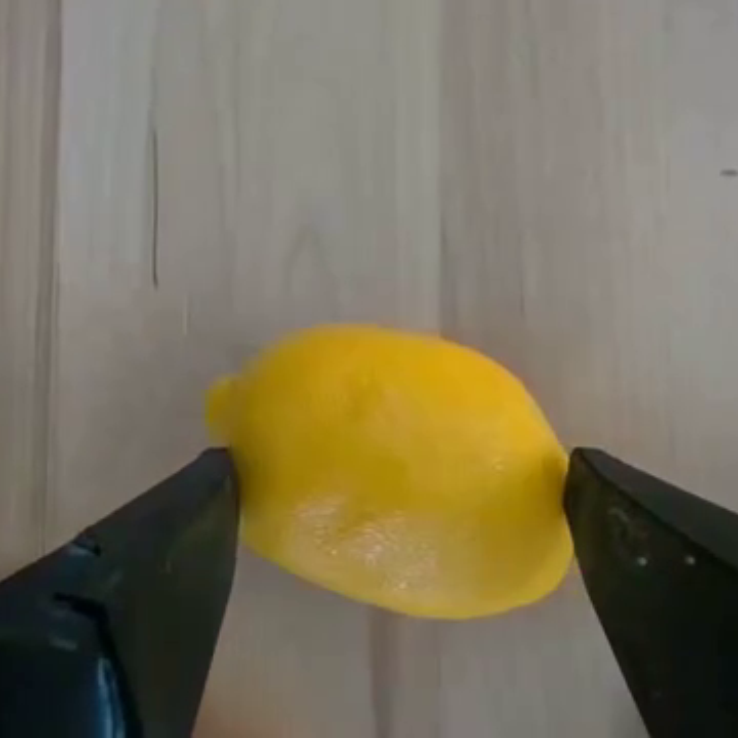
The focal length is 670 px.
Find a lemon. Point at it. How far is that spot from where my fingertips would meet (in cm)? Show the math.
Where the fingertips would meet: at (409, 480), depth ≈ 10.9 cm
Lemon: at (396, 452), depth ≈ 10.7 cm
Ahead = object depth - fingertip depth = 10.7 - 10.9 = -0.2 cm
Right of the fingertips ≈ -0.2 cm
Down from the fingertips ≈ -0.5 cm
Straight-line distance = sqrt(ahead^2 + right^2 + down^2) = sqrt((-0.2)^2 + (-0.2)^2 + (-0.5)^2) = 0.6 cm
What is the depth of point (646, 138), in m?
0.13
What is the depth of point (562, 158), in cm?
13.6
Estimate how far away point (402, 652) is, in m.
0.14
